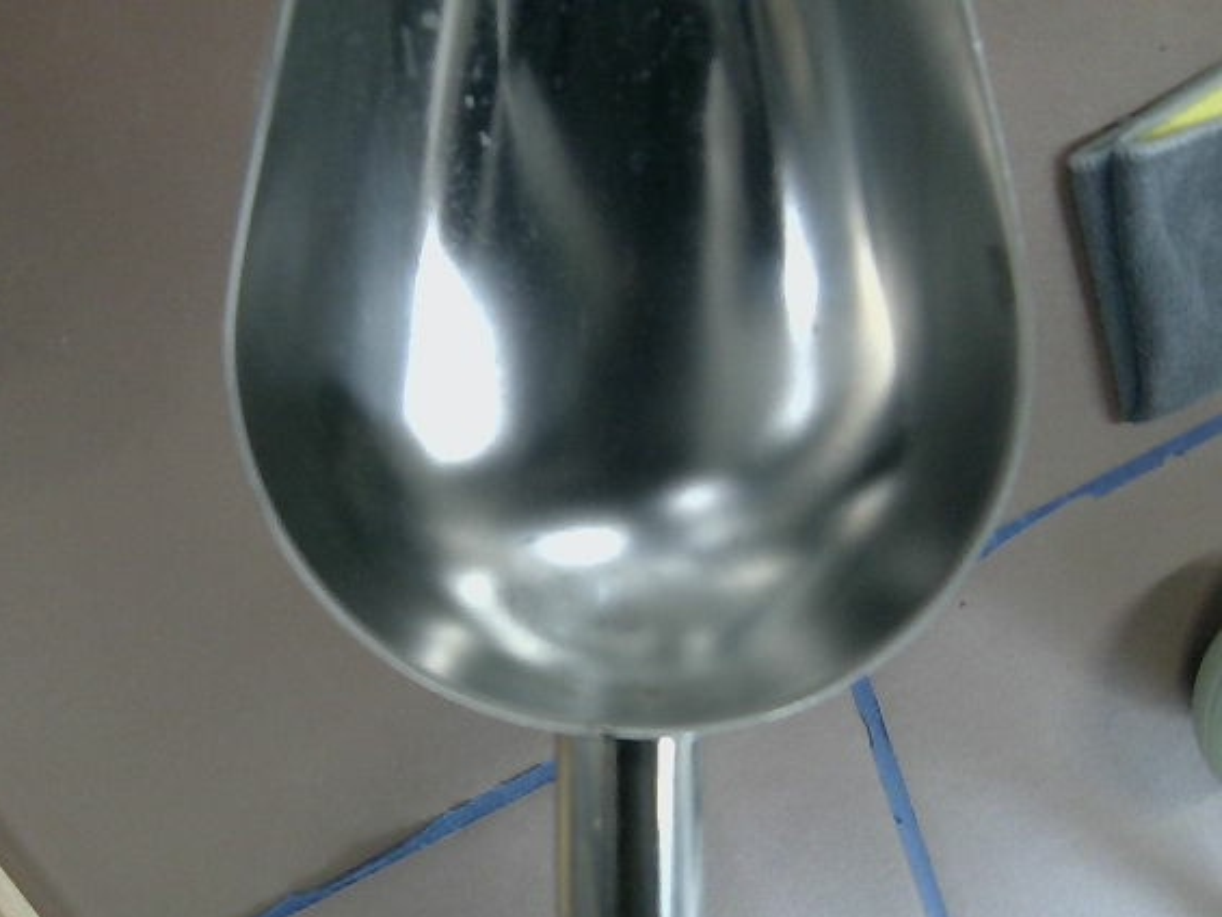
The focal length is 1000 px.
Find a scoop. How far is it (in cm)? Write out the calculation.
Location: (628, 323)
Edges: (273, 519), (989, 519)
Span in pixels = 989 - 273 = 716 px
True span: about 7.7 cm
Distance from the camera = focal length * true span / span in pixels = 1000 * 7.7 / 716 = 10.8 cm
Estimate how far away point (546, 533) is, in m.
0.109
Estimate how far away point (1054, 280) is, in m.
0.412
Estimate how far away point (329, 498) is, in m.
0.108
